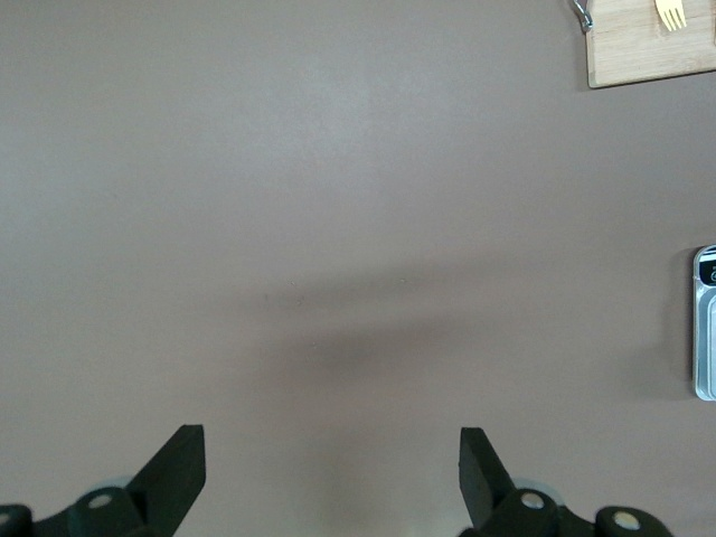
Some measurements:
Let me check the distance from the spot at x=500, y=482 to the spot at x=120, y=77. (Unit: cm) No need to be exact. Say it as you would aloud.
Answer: Fifty-six centimetres.
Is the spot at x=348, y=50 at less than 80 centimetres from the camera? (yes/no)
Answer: Yes.
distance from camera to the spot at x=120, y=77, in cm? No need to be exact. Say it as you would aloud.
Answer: Forty-nine centimetres.
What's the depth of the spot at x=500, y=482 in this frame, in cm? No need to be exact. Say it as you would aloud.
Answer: Eleven centimetres.
